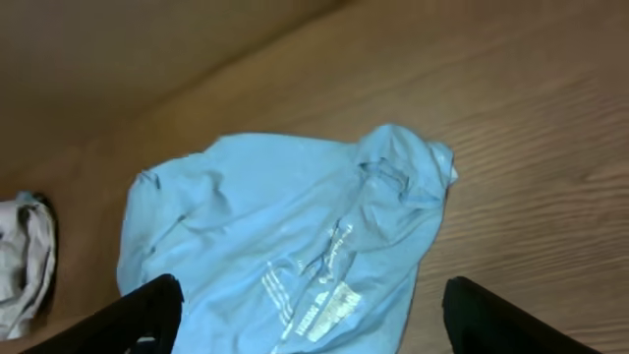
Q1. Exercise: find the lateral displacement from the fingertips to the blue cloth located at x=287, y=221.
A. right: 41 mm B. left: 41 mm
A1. B.

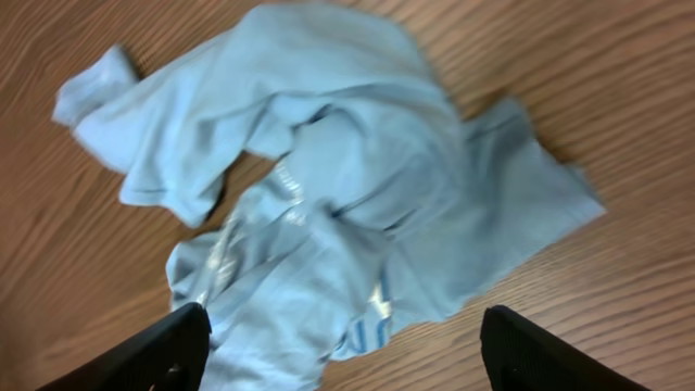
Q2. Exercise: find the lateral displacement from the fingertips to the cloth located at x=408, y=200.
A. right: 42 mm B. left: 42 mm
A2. A.

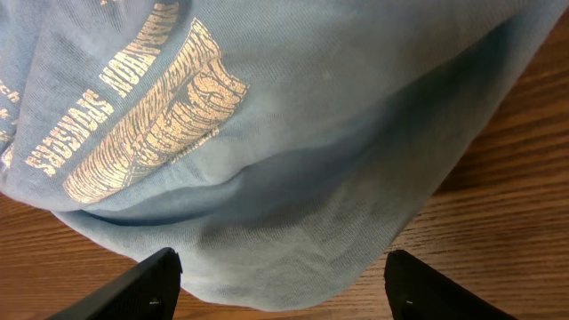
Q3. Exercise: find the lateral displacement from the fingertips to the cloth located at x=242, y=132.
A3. Left: 14 mm.

